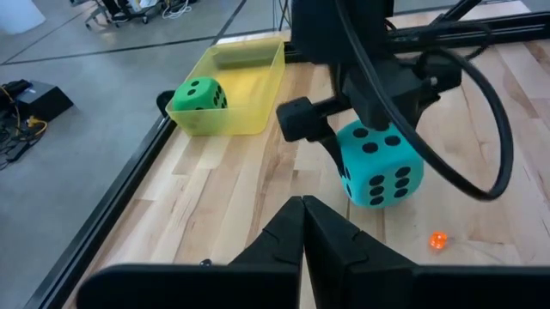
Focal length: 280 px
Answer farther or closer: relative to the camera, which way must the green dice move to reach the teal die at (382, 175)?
Closer
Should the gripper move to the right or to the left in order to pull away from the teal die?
Left
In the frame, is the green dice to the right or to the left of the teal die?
Left
